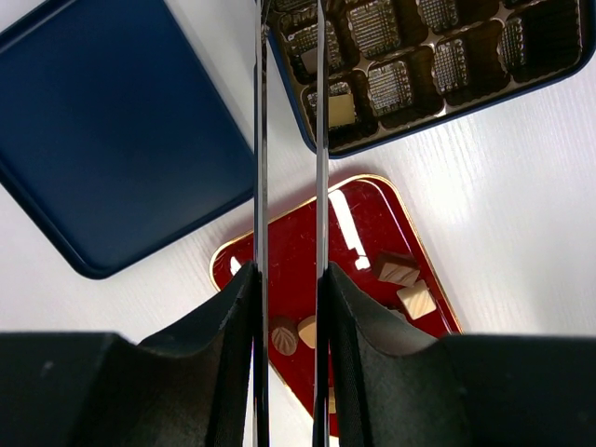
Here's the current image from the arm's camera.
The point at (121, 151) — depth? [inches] About 11.3 in.
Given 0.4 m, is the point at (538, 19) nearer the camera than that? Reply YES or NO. YES
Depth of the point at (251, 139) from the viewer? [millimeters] That's 286 mm.
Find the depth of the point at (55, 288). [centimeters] I'd estimate 32.8 cm.
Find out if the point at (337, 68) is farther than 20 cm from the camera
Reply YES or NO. YES
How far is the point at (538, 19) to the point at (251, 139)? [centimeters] Close to 21.4 cm.
